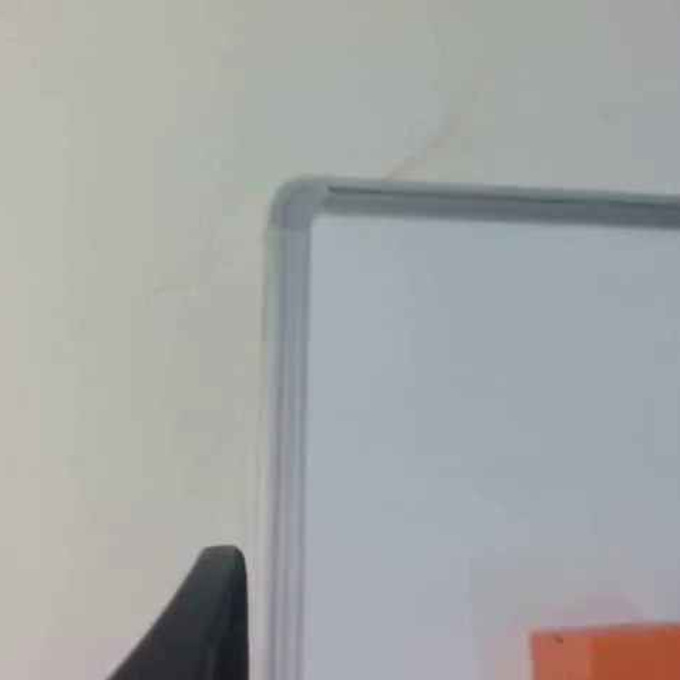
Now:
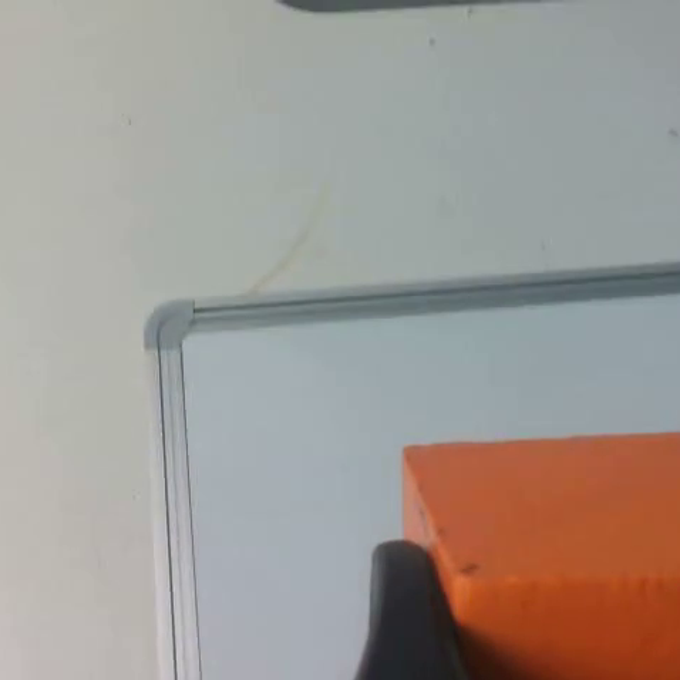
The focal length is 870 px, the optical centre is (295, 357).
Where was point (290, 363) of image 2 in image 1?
[432, 263]
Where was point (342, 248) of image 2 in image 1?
[495, 141]
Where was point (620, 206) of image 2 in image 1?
out of view
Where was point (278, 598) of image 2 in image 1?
[404, 519]
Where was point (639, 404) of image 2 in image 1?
out of view
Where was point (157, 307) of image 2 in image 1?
[288, 179]
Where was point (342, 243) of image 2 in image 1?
[495, 136]
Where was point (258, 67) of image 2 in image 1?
out of view
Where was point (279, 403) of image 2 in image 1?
[417, 306]
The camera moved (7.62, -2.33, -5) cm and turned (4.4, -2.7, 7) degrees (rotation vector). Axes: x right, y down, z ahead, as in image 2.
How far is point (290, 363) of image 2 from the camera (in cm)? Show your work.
Same point in image 1: (432, 263)
Lens distortion: small
Without the rotation = (432, 263) rotated by (-4.4, 2.7, -7) degrees = (465, 311)
Shift in x = 465 − 290 = 175 px
Pixels from centre = 465 − 295 = 170 px
Depth = (focal length × move right − pixels from centre × move ahead) ÷ shift = (870 × 7.62 − 170 × (-5)) ÷ 175 = (6629.4 − (-850)) ÷ 175 = 7479.4 ÷ 175 = 42.7 cm
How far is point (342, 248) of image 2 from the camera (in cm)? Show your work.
Same point in image 1: (495, 141)
Lens distortion: small
Without the rotation = (495, 141) rotated by (-4.4, 2.7, -7) degrees = (511, 184)
Shift in x = 511 − 342 = 169 px
Pixels from centre = 511 − 295 = 216 px
Depth = (focal length × move right − pixels from centre × move ahead) ÷ shift = (870 × 7.62 − 216 × (-5)) ÷ 169 = (6629.4 − (-1080)) ÷ 169 = 7709.4 ÷ 169 = 45.6 cm
